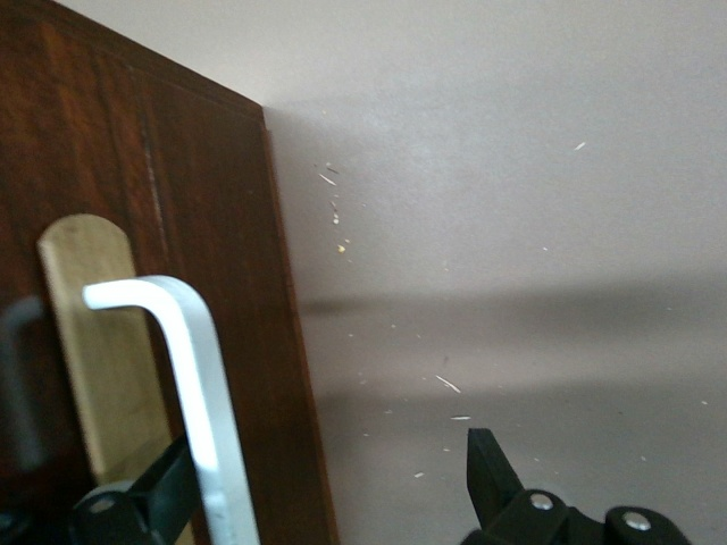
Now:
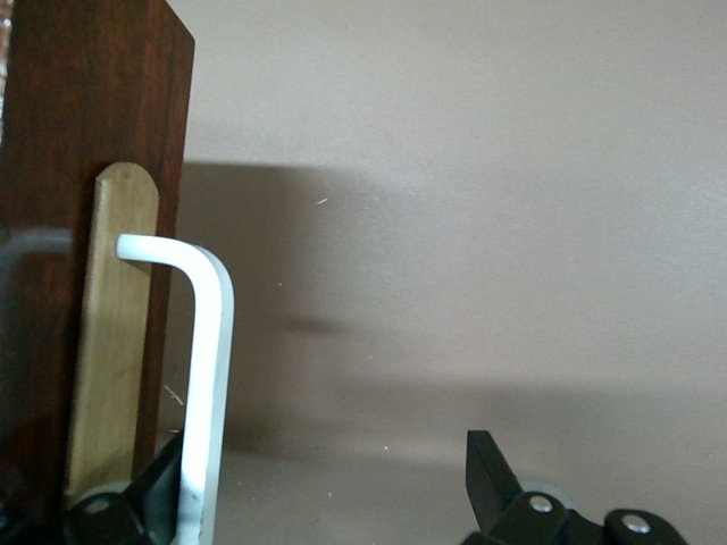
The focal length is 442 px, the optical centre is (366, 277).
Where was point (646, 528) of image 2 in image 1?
on the gripper
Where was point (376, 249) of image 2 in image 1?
[668, 186]
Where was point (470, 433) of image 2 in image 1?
on the gripper
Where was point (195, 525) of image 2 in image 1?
moved
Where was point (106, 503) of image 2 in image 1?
on the gripper
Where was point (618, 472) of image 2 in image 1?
out of view
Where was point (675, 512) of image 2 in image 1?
out of view
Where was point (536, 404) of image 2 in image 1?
out of view
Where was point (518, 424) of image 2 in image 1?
out of view
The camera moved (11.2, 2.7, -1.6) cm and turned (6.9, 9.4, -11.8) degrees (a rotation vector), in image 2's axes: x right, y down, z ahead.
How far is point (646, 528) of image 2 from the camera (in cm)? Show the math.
Match in image 1: it moves with the camera, so can't triangulate
Estimated depth ≈ 9.3 cm
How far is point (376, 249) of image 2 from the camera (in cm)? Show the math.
Match in image 1: (668, 186)
Lens distortion: small
Corrected for the turn = (668, 186) rotated by (-6.9, -9.4, 11.8) degrees = (575, 296)
Parallax in x = 575 − 376 = 199 px
Pixels from centre = 575 − 366 = 209 px
Depth = (focal length × move right − pixels from centre × move ahead) ÷ parallax = (442 × 11.2 − 209 × (-1.6)) ÷ 199 = (4950.4 − (-334.4)) ÷ 199 = 5284.8 ÷ 199 = 26.6 cm
